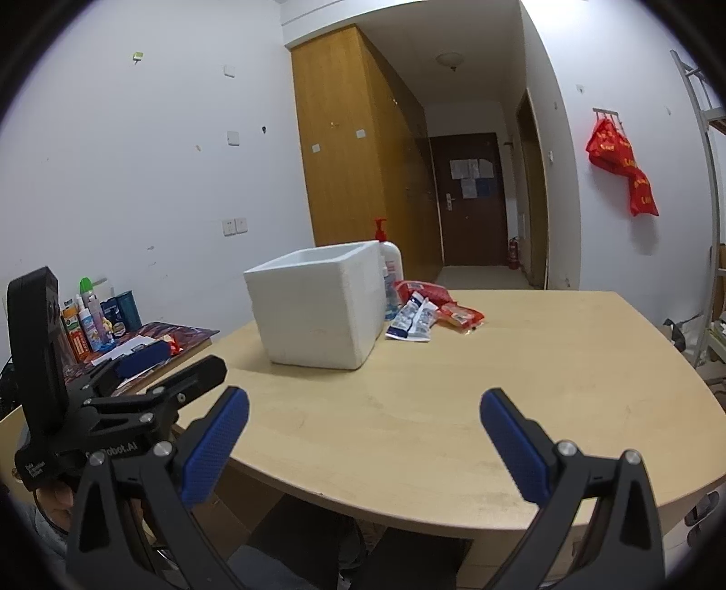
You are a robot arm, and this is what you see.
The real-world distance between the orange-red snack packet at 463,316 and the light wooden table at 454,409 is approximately 22.4 centimetres.
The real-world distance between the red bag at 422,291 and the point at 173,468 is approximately 52.3 centimetres.
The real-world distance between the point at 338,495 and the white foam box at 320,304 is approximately 24.4 centimetres.
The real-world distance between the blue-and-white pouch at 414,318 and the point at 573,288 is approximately 161.8 centimetres.
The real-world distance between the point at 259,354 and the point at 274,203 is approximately 141.8 centimetres.
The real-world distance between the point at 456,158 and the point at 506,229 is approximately 130.0 centimetres.
